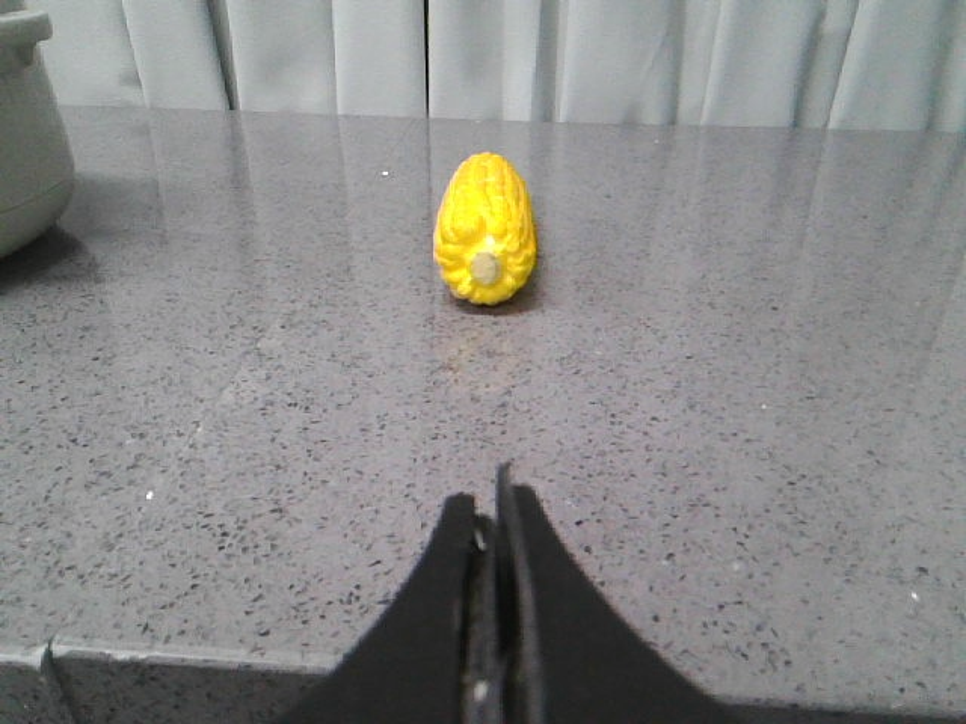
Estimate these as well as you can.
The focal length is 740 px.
In the eye-in-hand camera, how far vertically is the pot at (26, 134) from the gripper's approach line, in m? Leave out the unit. Count up as positive.

0.038

how far do the fingers have to go forward to get to the corn at (485, 230)
Measure in m. Leave out the unit.

0.236

What forward distance along the approach axis separates the fingertips from the pot at (26, 134), in m? Leave out the unit.

0.277

Should you shift left or right to be lined up with the pot at (26, 134)?

left

